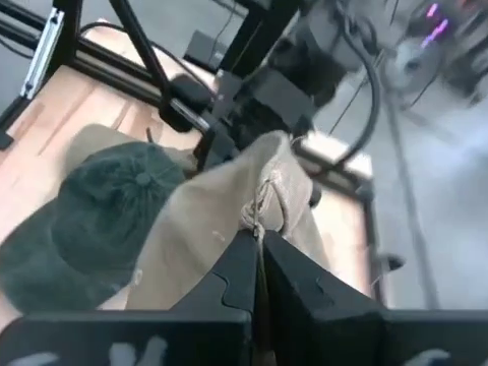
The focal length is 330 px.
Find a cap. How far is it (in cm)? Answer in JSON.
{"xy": [67, 254], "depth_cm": 39.6}
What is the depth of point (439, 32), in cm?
378.0
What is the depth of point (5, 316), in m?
0.388
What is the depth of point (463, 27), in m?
3.764
